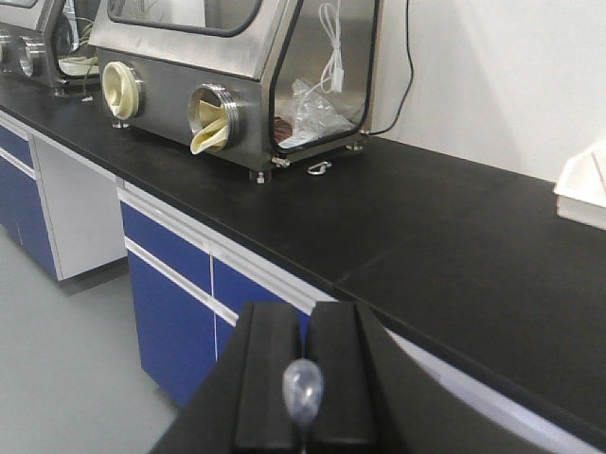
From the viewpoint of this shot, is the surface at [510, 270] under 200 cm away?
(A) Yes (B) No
A
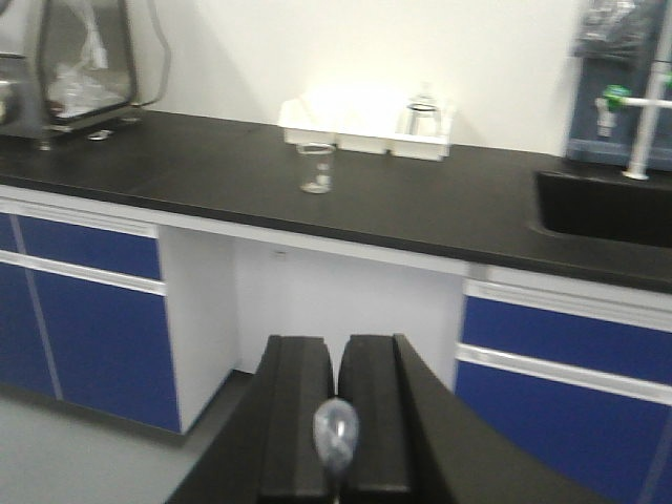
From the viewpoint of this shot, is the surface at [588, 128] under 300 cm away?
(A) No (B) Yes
B
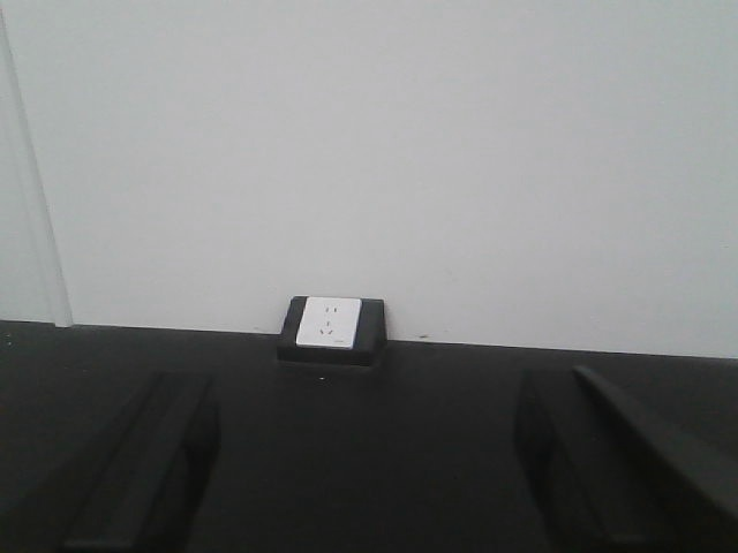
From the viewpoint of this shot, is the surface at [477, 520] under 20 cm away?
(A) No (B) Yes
A
